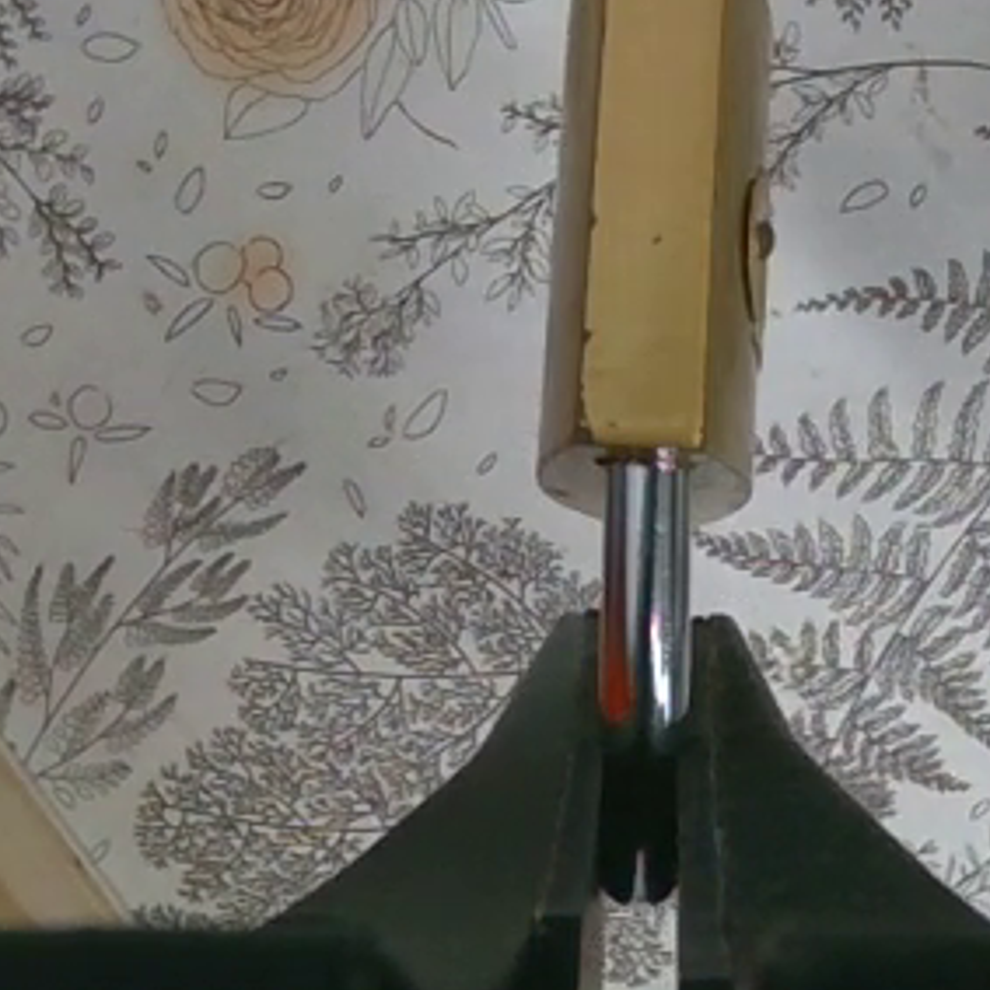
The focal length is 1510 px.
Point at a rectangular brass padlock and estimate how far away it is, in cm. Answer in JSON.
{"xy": [659, 225], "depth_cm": 10.4}
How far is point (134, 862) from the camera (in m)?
0.298
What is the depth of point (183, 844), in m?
0.296
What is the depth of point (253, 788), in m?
0.293
